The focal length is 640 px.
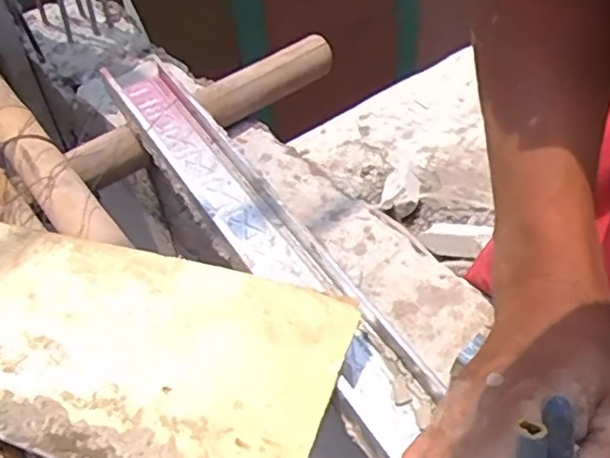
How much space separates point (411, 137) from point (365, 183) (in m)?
0.20

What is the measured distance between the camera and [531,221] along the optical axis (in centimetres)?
28.5

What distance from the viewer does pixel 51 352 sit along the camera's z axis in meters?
0.47

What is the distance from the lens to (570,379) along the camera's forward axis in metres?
0.22

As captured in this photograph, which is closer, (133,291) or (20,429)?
(20,429)

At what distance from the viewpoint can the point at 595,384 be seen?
22.4 centimetres

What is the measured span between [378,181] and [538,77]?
56.39 inches

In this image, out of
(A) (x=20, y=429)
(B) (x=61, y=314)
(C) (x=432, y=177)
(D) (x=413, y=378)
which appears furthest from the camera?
(C) (x=432, y=177)

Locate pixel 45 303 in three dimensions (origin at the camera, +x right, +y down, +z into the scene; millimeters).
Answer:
(-200, 58, 485)

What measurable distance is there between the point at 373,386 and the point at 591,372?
33.2cm

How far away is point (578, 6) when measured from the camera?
317 millimetres

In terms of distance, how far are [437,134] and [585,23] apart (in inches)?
60.77

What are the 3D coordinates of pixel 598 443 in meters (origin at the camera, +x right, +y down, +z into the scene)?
(0.102, 0.074, 0.218)

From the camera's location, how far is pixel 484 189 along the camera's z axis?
175.3 centimetres

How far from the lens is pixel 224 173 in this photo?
0.73 metres

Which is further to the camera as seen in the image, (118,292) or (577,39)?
(118,292)

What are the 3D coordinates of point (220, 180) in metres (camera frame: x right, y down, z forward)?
(-0.096, -0.054, 0.728)

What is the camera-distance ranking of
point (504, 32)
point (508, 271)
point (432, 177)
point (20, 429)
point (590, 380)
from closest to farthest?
point (590, 380), point (508, 271), point (504, 32), point (20, 429), point (432, 177)

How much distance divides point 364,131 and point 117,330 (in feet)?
4.75

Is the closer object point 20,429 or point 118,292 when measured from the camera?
point 20,429

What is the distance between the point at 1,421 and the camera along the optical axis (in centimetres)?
43.0

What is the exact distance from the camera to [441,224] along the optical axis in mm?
1535

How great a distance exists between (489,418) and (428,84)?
187.4cm
